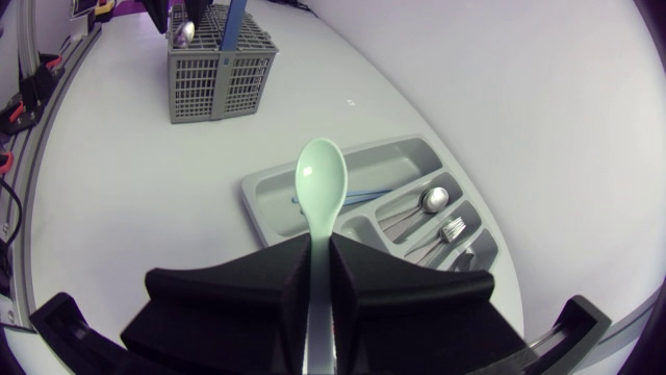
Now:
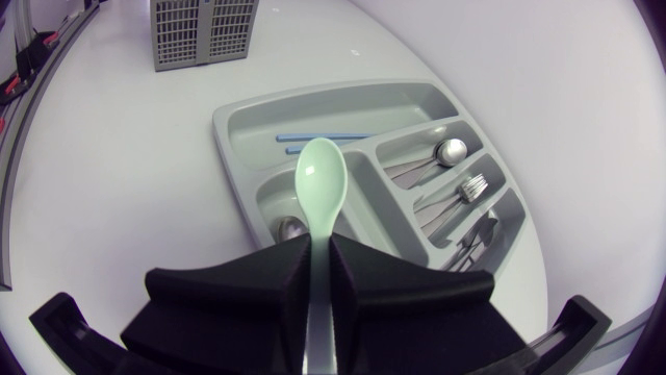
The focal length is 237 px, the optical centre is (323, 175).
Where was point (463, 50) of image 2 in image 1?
[449, 94]
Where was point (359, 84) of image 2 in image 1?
[360, 149]
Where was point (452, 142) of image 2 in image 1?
[435, 190]
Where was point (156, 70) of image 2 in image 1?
[172, 122]
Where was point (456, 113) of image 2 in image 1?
[441, 165]
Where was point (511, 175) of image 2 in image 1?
[490, 214]
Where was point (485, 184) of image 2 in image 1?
[463, 226]
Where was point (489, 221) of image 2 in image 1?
[466, 256]
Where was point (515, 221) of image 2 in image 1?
[489, 255]
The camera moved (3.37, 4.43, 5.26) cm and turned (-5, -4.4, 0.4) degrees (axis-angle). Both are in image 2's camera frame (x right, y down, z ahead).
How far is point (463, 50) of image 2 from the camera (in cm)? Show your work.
Match in image 1: (449, 94)
Lens distortion: too large to triangulate
Depth ≈ 47.2 cm
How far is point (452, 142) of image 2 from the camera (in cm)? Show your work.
Match in image 1: (435, 190)
Lens distortion: too large to triangulate
Depth ≈ 32.4 cm
